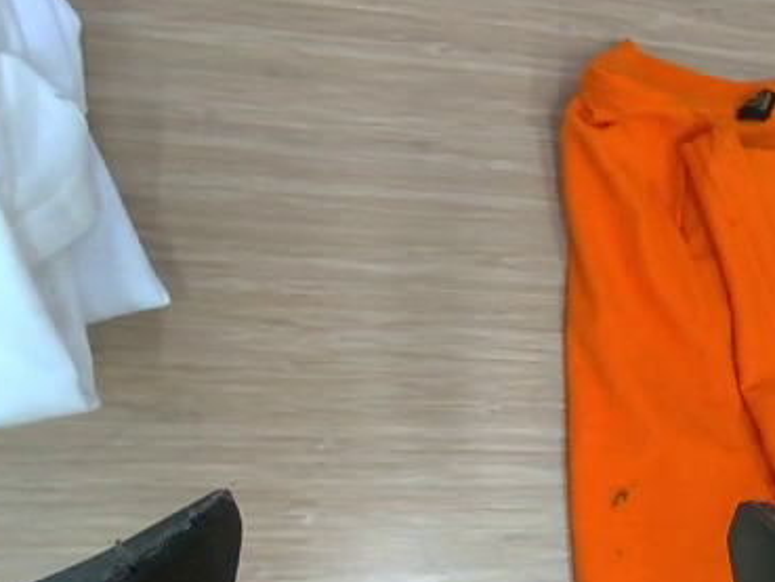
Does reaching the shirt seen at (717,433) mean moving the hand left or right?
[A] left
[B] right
[B] right
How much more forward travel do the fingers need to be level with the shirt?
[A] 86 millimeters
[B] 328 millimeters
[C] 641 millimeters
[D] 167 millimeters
[D] 167 millimeters
